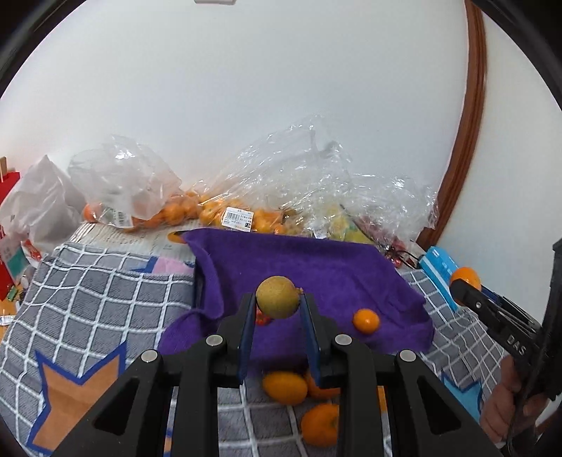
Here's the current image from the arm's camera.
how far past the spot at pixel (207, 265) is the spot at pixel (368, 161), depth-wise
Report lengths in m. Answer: 0.24 metres
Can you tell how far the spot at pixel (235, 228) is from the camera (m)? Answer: 0.38 metres
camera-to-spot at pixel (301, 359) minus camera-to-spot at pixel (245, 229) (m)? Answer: -0.20 metres
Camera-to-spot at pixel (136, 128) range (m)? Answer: 0.33 metres
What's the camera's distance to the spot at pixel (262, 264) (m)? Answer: 0.33 metres
